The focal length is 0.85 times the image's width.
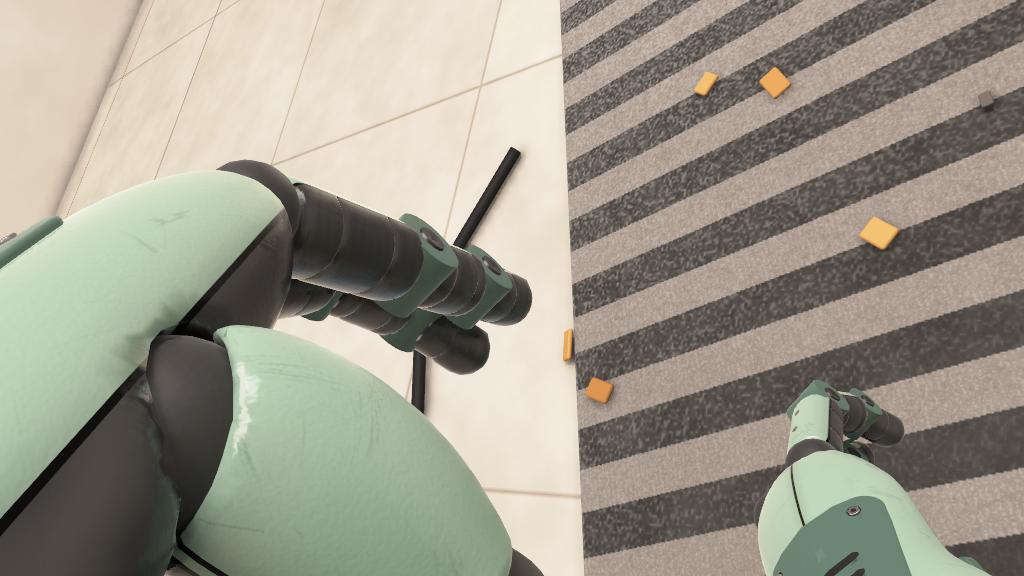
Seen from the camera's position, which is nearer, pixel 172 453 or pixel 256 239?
pixel 172 453

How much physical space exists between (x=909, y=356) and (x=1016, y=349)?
65 millimetres

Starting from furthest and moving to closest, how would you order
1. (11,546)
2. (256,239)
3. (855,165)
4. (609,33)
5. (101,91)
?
(101,91)
(609,33)
(855,165)
(256,239)
(11,546)

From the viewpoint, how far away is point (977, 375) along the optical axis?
55.7 cm

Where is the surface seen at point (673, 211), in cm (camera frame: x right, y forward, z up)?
(14.5, 78.7, 6.9)

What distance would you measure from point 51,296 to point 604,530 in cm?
67.2

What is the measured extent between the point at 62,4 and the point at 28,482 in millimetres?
2641

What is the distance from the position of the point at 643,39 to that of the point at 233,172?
2.762 ft

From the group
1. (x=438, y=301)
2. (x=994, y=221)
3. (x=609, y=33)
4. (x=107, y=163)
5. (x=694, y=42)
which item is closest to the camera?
(x=438, y=301)

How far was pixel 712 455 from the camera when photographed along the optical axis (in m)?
0.67

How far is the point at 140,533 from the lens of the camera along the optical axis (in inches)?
2.56

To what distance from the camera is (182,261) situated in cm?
8.6

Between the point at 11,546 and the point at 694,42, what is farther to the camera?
the point at 694,42

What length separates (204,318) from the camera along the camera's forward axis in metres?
0.08

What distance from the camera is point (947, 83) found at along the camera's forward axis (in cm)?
65.0

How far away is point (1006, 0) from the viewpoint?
0.64m

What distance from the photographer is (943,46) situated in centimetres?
66.4

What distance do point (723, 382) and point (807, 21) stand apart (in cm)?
32.9

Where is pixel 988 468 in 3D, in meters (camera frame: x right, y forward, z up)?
(0.289, 0.532, -0.109)

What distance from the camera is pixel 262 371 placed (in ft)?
0.25

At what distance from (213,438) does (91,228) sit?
2.7 centimetres

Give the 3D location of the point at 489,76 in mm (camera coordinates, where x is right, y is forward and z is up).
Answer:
(-28, 1098, 264)

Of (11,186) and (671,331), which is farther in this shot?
(11,186)
